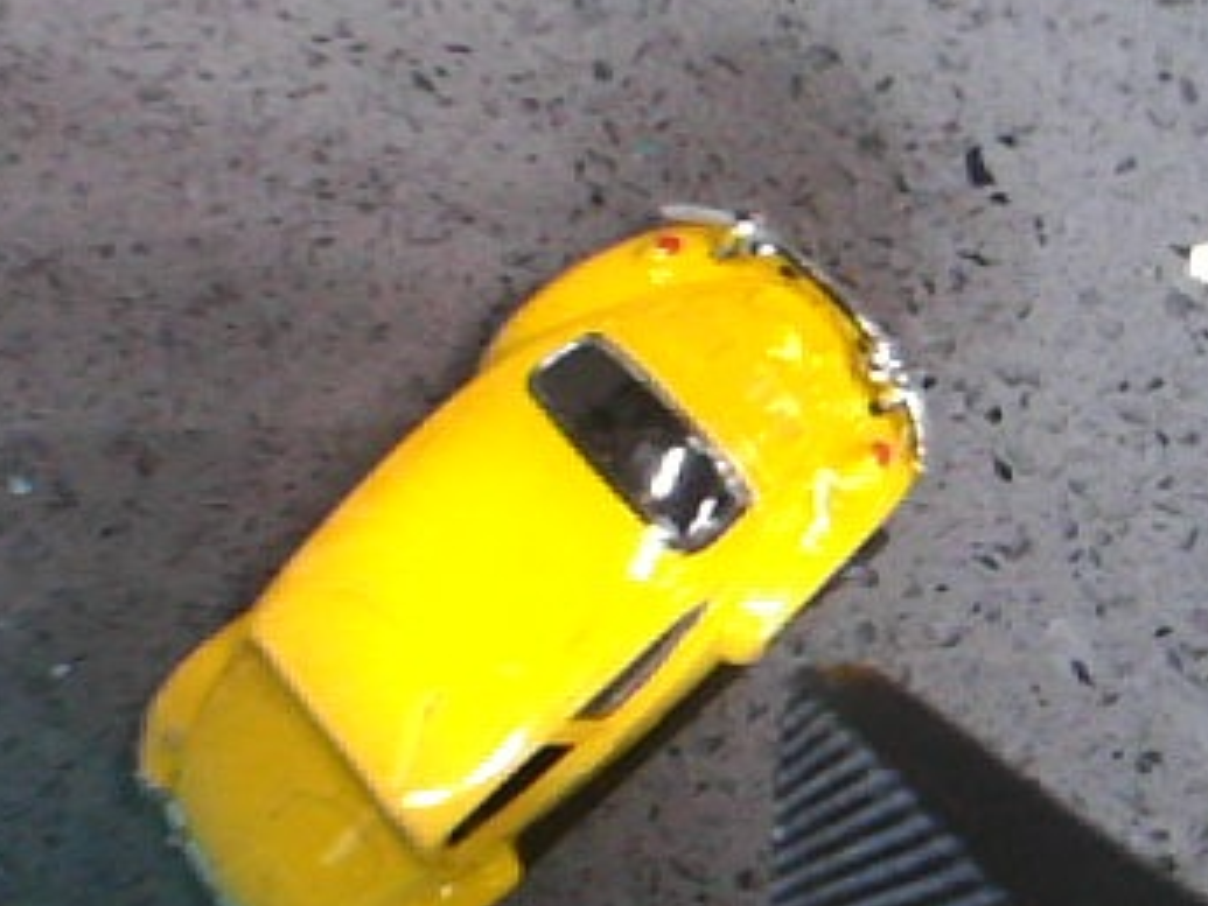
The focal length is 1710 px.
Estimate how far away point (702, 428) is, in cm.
18.2
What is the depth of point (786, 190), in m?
0.219
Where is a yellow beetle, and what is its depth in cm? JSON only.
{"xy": [684, 435], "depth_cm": 18.2}
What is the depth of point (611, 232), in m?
0.231
